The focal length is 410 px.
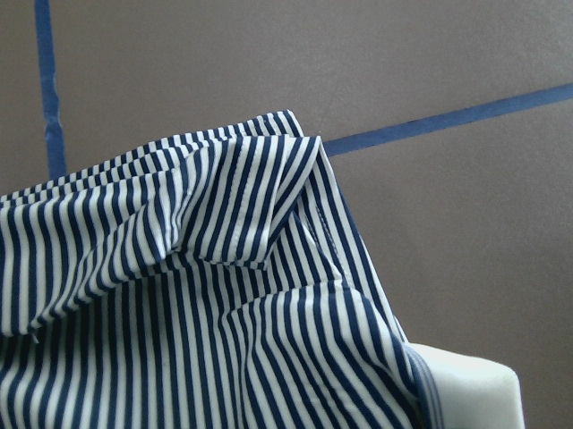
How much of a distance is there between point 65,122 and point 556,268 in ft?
0.926

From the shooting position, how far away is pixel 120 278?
0.183m

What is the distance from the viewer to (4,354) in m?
0.183

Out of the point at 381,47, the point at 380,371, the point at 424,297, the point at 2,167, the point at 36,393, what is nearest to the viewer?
the point at 380,371

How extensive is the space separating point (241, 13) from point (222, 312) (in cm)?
19.7

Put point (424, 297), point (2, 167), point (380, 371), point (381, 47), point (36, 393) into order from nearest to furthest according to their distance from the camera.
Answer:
point (380, 371)
point (36, 393)
point (424, 297)
point (2, 167)
point (381, 47)

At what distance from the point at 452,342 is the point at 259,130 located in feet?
0.485

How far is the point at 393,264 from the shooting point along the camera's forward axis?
212 millimetres

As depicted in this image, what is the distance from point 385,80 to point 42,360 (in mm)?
236

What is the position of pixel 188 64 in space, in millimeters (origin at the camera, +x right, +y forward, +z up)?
(-62, 259, 93)

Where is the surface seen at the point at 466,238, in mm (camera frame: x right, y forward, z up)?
(94, 218, -13)

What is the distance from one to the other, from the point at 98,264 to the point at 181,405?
0.072m

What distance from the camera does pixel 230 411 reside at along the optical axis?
0.176m

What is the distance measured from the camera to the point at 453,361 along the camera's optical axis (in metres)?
0.150

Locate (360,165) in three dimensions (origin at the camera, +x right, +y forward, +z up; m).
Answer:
(0.041, 0.233, 0.027)

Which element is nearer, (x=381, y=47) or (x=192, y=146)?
(x=192, y=146)

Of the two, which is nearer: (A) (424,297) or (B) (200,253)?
(B) (200,253)

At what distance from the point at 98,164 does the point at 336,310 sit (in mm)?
156

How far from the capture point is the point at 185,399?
0.178 metres

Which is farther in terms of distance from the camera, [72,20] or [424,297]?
[72,20]

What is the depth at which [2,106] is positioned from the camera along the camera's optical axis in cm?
24.6

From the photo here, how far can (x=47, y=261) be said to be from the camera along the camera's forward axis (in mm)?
190

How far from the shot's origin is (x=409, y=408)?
0.149m
